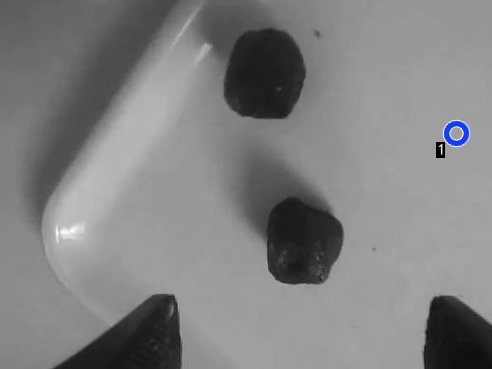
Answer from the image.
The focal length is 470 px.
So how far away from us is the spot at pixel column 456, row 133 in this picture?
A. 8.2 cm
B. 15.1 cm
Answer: B
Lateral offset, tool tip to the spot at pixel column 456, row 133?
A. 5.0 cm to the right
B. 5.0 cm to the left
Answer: A
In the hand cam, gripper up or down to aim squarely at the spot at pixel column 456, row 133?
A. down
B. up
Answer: B
